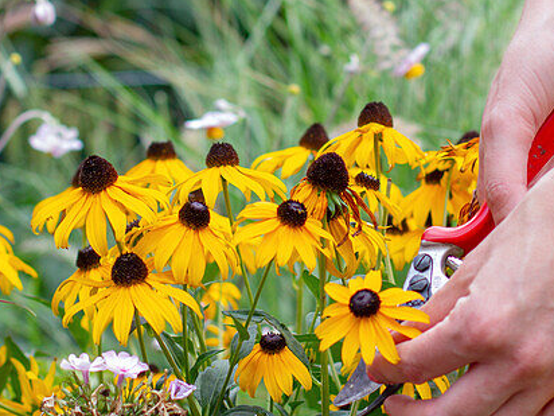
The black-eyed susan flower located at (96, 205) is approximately 5 cm in width.
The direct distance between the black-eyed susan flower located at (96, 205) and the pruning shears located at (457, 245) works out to 17 cm.
